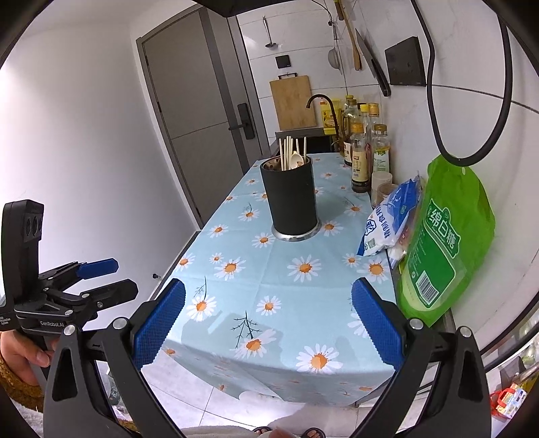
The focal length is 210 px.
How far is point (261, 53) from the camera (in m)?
1.03
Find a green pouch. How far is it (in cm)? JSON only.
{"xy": [440, 263], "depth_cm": 17.8}
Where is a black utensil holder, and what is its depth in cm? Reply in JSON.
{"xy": [289, 189], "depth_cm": 39.3}
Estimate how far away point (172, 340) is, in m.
0.30
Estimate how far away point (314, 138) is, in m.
1.24
